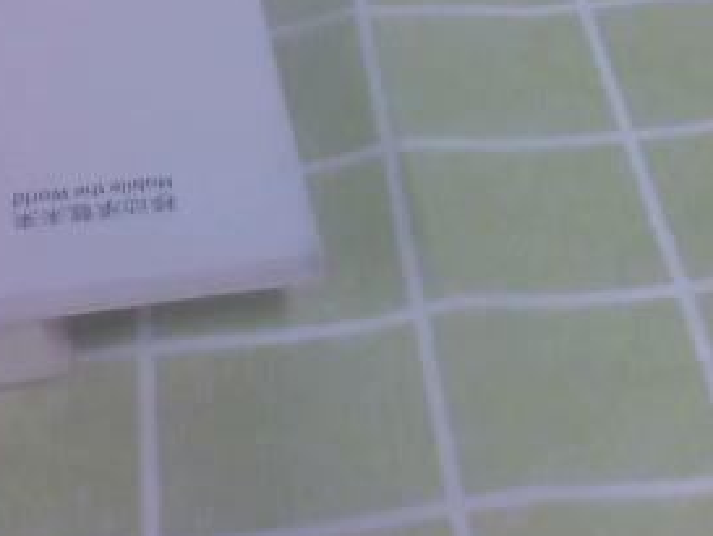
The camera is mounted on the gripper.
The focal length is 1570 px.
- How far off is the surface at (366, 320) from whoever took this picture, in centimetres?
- around 28.6 centimetres
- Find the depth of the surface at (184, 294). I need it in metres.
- around 0.260 metres
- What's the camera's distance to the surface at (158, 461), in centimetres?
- around 26.8 centimetres
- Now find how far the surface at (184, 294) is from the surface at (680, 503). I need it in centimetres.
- around 8.8 centimetres
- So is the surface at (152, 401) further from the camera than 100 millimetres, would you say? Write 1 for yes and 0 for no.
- 1
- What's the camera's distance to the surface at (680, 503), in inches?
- around 10.2 inches
